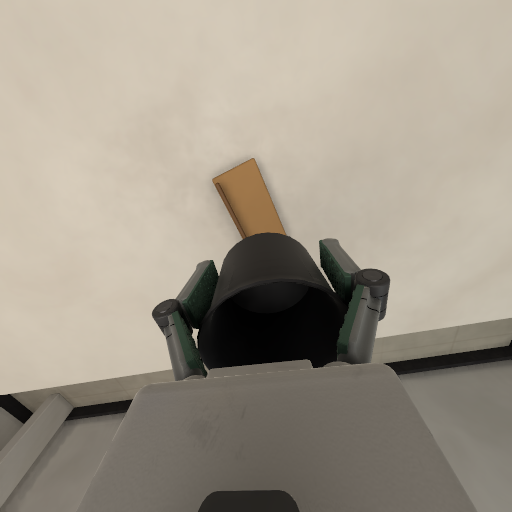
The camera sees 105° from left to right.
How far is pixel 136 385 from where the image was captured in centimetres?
185.2

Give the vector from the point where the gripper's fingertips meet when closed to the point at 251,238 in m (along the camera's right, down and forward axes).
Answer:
(-0.012, -0.022, 0.007)

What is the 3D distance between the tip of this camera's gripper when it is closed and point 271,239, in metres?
0.021

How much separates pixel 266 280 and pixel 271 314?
0.382 ft

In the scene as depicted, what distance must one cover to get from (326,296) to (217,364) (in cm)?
9.1

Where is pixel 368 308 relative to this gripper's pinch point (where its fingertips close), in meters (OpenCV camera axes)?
(0.045, 0.017, -0.066)

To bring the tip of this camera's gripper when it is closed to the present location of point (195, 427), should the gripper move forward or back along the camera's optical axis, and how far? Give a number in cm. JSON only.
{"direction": "back", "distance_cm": 10.9}

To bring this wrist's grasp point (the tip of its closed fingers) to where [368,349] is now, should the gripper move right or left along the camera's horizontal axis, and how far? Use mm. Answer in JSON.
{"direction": "right", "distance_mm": 36}

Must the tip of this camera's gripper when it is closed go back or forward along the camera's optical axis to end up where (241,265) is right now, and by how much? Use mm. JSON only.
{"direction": "back", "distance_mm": 30}

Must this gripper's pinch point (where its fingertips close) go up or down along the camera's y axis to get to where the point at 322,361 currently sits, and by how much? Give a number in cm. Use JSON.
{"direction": "down", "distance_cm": 6.6}

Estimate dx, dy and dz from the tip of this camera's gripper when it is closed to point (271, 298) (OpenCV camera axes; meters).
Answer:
(0.008, 0.035, 0.038)

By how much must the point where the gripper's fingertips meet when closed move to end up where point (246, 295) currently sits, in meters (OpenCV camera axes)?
(-0.017, 0.032, 0.036)

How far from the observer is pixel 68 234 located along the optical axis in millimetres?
424

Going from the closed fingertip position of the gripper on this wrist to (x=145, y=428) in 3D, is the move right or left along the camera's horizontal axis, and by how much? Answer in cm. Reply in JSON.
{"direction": "left", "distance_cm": 3.6}

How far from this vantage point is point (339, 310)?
4.74 inches

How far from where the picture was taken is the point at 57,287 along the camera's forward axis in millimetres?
481

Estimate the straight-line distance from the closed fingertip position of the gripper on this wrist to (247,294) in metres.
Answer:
0.049

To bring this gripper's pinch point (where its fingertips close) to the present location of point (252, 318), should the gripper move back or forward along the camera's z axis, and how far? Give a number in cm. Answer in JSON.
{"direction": "forward", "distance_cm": 3.6}

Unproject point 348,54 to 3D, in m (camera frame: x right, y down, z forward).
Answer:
(0.145, -0.315, 0.306)
